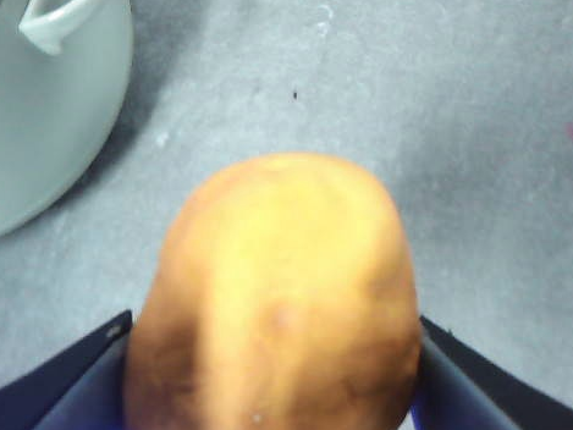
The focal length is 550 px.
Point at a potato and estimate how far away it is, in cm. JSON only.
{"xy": [273, 331], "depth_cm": 9.7}
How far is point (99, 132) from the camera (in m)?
0.31
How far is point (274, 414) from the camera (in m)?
0.10
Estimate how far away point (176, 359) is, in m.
0.10
